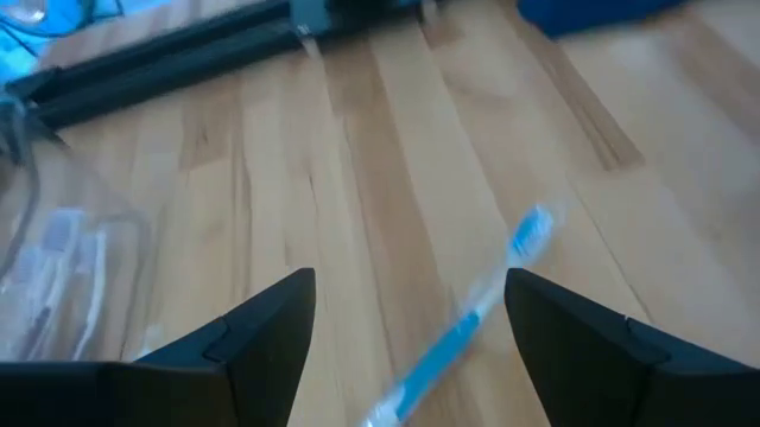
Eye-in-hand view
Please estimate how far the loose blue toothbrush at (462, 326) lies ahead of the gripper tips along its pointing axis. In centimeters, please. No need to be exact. 6
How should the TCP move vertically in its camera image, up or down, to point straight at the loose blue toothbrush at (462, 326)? down
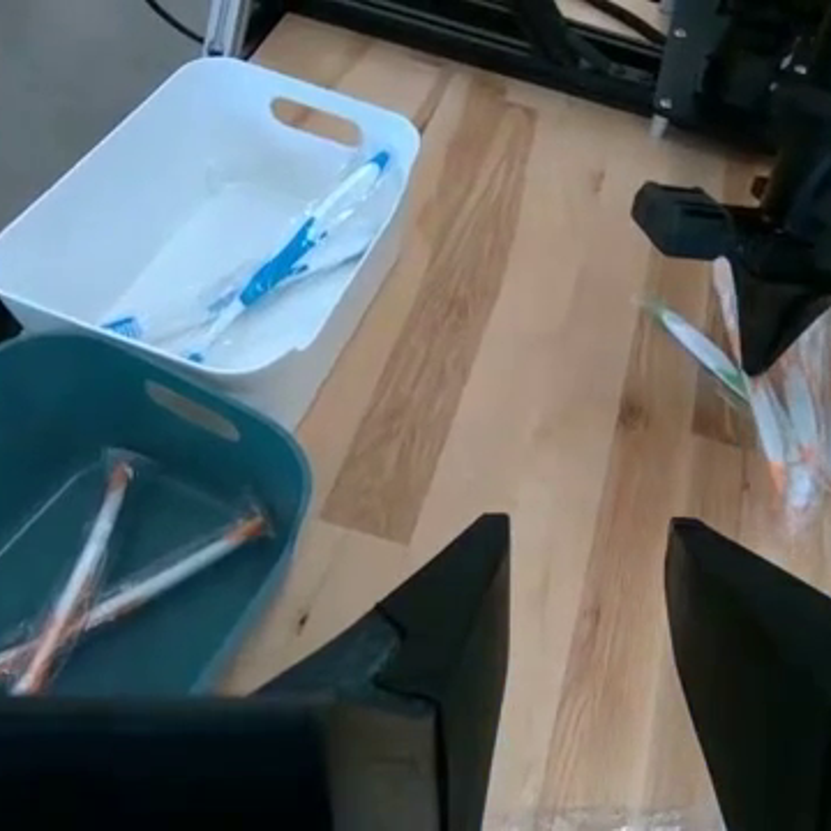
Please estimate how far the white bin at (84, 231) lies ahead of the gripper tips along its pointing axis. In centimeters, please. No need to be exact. 28
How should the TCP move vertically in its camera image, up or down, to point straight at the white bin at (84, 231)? up
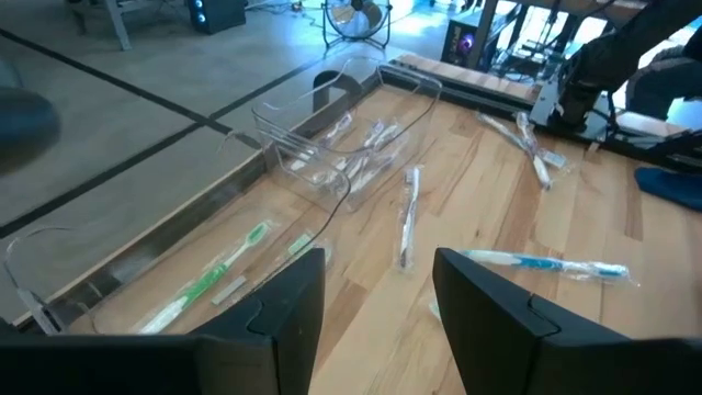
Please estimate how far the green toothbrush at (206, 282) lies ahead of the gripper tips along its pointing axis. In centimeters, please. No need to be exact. 22
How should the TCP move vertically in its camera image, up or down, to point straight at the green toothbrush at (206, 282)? down
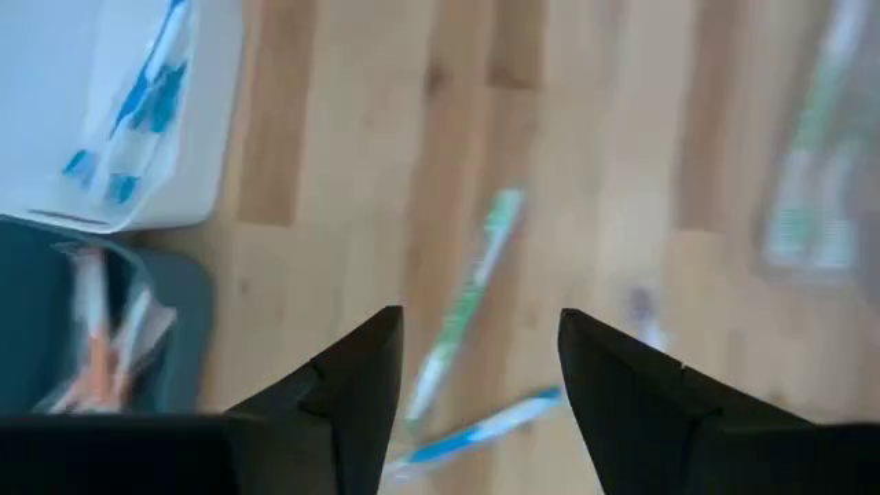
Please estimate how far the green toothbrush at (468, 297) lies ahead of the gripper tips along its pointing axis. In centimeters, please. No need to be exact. 18
